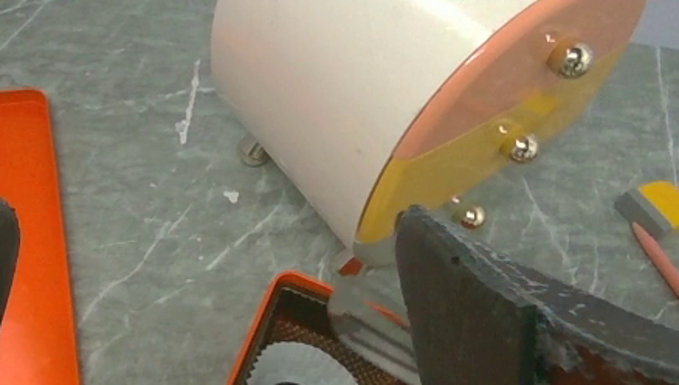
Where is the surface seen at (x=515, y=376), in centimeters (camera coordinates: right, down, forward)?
(2.3, 2.4, 9.5)

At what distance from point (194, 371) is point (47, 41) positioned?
1.126 ft

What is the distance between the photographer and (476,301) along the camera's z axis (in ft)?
0.352

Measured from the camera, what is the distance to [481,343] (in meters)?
0.106

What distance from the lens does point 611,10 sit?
39.5cm

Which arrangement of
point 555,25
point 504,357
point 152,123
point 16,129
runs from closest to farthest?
point 504,357
point 555,25
point 16,129
point 152,123

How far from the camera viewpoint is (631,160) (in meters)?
0.663

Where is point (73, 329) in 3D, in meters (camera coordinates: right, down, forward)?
(-0.177, 0.092, 0.434)

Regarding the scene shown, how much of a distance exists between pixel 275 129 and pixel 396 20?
0.404 ft

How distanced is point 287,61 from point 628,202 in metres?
0.361

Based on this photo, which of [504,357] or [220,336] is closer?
[504,357]

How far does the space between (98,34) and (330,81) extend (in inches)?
13.05

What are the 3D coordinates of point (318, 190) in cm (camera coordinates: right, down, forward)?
(-1.4, -0.2, 42.6)

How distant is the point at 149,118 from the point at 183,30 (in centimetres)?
12.2

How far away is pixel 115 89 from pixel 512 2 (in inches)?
14.33

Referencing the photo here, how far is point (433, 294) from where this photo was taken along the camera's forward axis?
0.424 ft

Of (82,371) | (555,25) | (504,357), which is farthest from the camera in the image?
(82,371)

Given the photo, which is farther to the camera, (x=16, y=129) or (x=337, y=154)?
(x=16, y=129)

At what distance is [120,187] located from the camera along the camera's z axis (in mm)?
511

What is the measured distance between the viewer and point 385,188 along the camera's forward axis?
375 millimetres

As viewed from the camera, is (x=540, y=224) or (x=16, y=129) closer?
(x=16, y=129)

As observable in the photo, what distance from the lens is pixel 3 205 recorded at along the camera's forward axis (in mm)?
132

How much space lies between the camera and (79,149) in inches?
20.57
